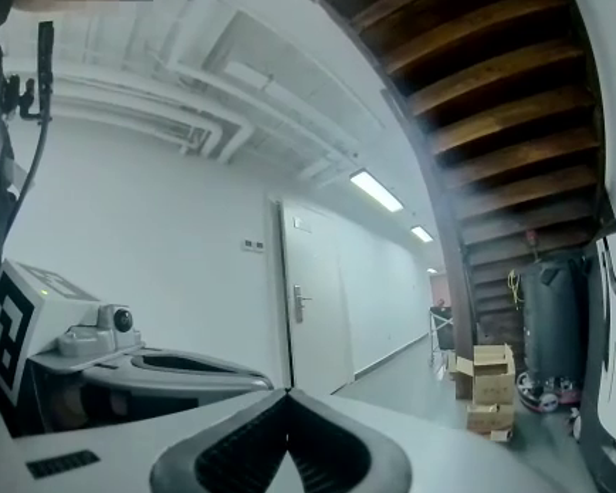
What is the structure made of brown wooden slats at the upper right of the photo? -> The underside of a staircase
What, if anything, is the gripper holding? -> Nothing
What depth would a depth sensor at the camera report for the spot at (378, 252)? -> About 3.33 metres.
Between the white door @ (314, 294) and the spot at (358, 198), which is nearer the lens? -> The white door @ (314, 294), by the look of it.
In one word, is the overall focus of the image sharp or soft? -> Soft
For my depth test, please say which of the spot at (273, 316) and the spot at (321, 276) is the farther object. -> The spot at (321, 276), it's more distant.
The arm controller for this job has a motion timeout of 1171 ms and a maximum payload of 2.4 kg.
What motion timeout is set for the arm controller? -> 1171 ms
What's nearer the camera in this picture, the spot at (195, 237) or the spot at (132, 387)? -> That's the spot at (132, 387).
